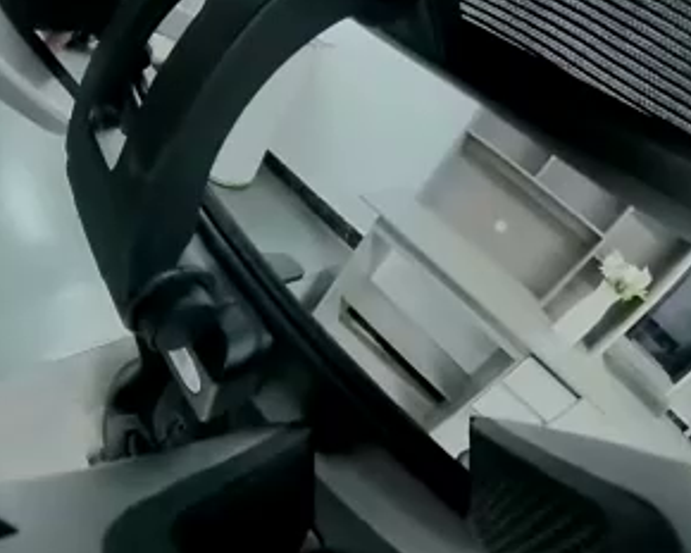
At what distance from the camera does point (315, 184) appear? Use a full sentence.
Along the camera's viewing axis, point (315, 184) is 1762mm out.

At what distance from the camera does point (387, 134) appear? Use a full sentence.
Along the camera's viewing axis, point (387, 134) is 1479mm out.

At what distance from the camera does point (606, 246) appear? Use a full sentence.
Along the camera's viewing axis, point (606, 246) is 1026mm out.

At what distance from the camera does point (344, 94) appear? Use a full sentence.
Along the camera's viewing axis, point (344, 94) is 1540mm out.

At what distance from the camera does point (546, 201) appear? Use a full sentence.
Along the camera's viewing axis, point (546, 201) is 1172mm out.

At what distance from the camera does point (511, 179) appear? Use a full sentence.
Along the camera's viewing axis, point (511, 179) is 1227mm out.

